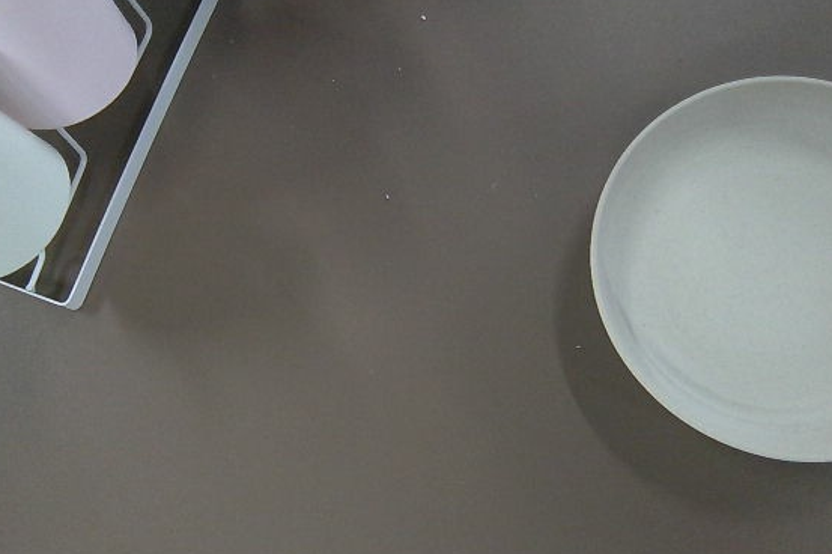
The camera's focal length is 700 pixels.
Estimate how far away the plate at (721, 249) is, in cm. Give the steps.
Real size: about 18.7 cm
Opposite edges: (720, 86), (720, 440)
Size in pixels = 440 - 86 = 354 px
Depth = focal length * real size / size in pixels = 700 * 18.7 / 354 = 37.0 cm
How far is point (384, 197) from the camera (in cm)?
39.9
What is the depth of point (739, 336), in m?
0.373
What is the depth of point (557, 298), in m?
0.384
